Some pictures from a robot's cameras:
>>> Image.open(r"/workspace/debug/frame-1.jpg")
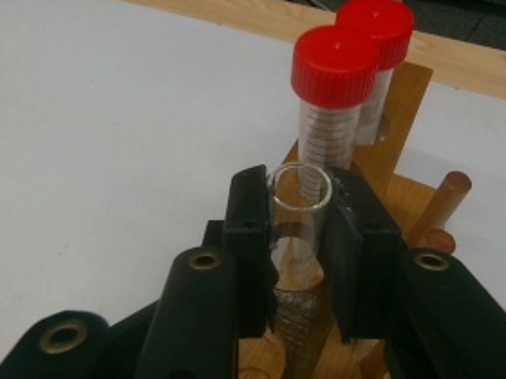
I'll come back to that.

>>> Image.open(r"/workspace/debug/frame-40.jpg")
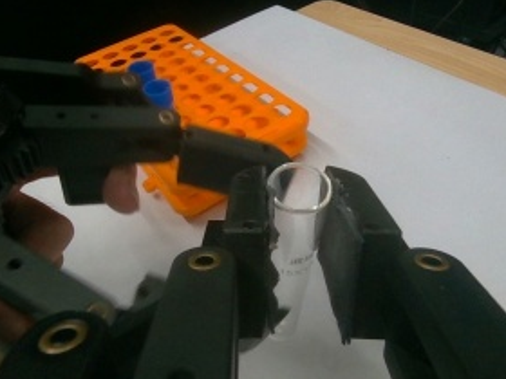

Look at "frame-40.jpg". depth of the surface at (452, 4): 52.0 inches
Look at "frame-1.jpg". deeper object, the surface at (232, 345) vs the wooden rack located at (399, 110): the wooden rack located at (399, 110)
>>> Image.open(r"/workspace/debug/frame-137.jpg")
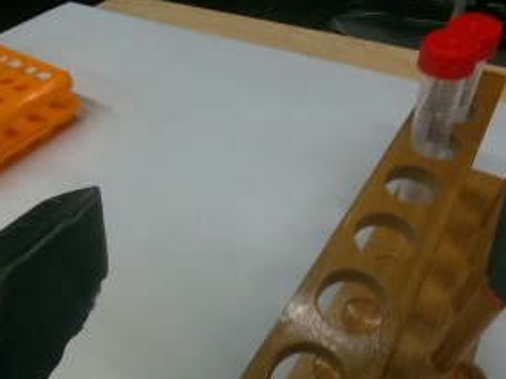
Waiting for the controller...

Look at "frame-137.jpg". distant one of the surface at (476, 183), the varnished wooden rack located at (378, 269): the surface at (476, 183)
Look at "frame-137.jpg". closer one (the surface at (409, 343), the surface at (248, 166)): the surface at (409, 343)
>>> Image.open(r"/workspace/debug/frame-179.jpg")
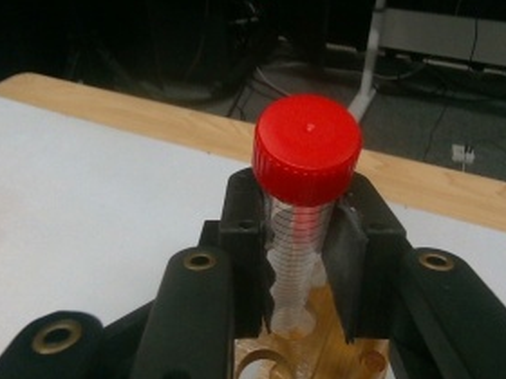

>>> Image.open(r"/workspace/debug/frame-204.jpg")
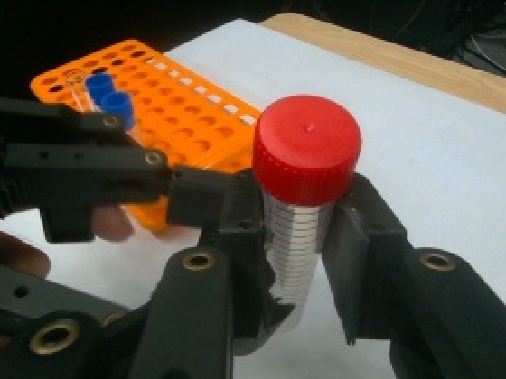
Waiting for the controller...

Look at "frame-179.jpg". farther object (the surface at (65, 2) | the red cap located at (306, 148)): the surface at (65, 2)
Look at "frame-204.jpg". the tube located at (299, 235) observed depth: 3.5 inches
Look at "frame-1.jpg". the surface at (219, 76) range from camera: 11.7 inches
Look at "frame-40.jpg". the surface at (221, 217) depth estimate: 11.9 inches
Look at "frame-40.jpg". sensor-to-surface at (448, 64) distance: 17.3 inches
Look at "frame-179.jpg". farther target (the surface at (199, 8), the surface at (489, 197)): the surface at (199, 8)
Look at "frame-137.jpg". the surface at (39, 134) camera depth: 12.8 inches
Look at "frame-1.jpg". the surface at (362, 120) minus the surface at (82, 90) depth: -6.5 inches
